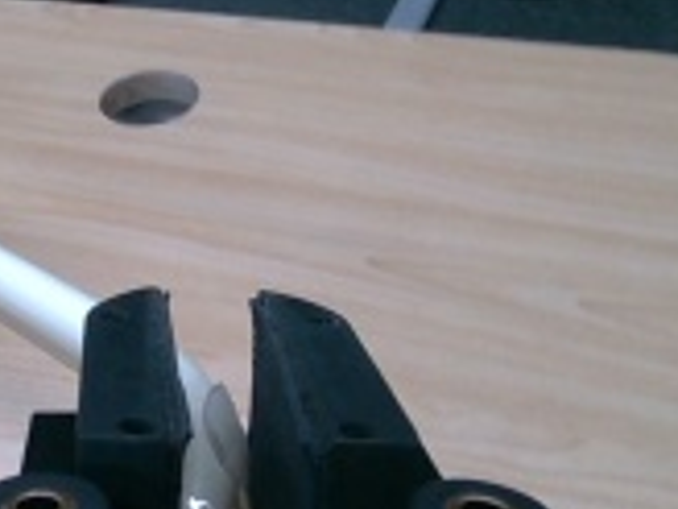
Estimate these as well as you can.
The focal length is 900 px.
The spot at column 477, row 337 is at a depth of 33.0 cm.
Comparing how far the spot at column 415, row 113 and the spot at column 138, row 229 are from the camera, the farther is the spot at column 415, row 113.
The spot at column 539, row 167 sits 40.3 cm from the camera.
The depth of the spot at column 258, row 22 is 49.5 cm.
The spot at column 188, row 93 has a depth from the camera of 45.0 cm.
